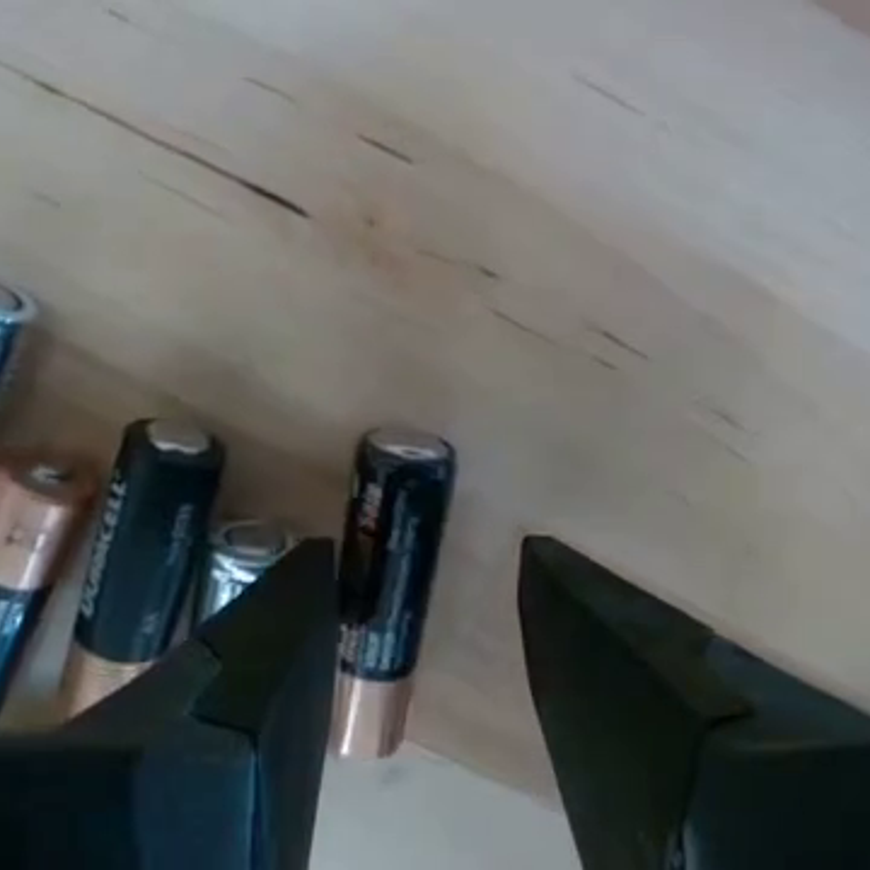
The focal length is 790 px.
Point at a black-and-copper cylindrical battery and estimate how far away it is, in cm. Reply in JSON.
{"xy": [404, 460], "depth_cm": 10.4}
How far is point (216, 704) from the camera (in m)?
0.064
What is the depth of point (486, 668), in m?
0.124
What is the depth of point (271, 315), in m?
0.106
